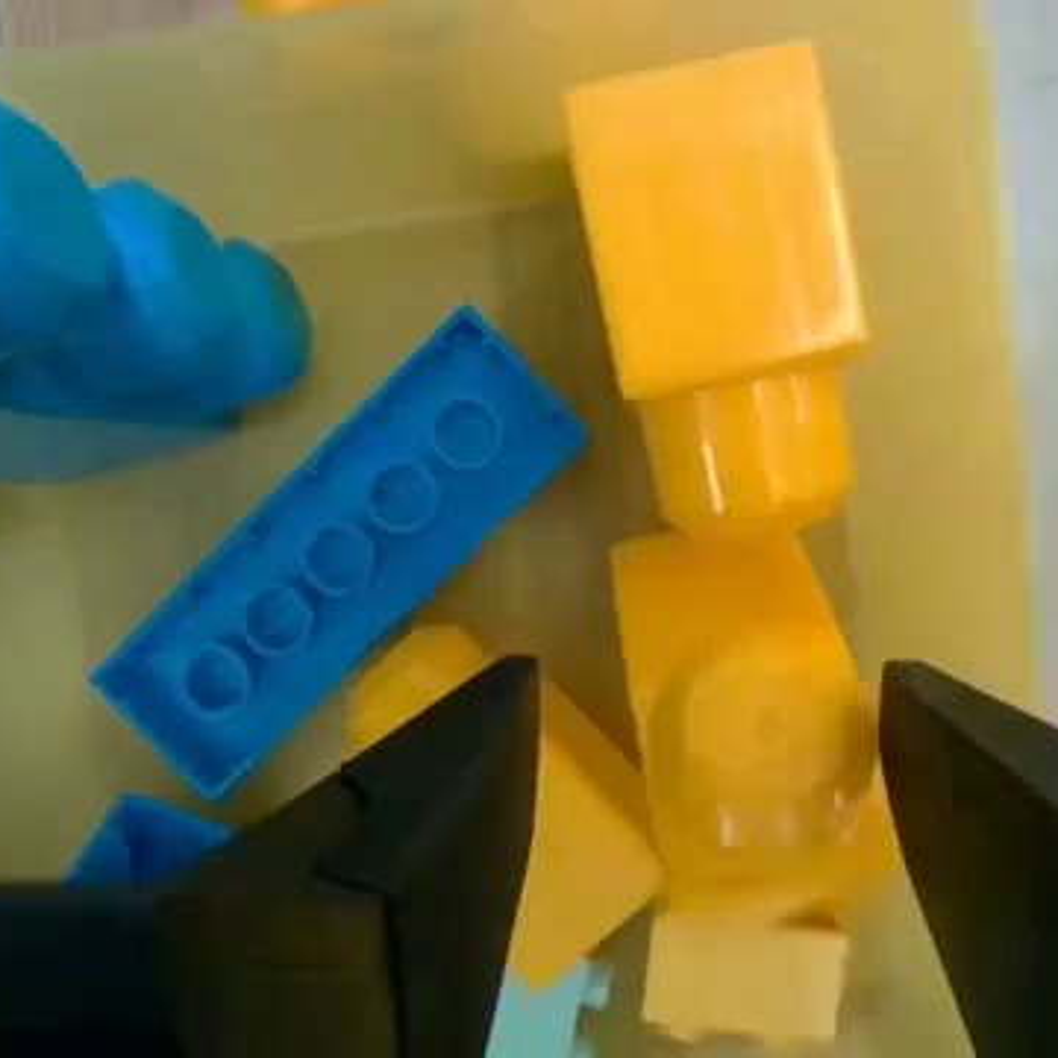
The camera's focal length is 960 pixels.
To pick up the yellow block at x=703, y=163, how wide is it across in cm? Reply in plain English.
3.0 centimeters wide.

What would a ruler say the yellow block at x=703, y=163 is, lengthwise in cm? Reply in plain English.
around 5.7 centimeters

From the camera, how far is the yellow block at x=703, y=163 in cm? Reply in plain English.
It's roughly 11.5 centimeters from the lens.

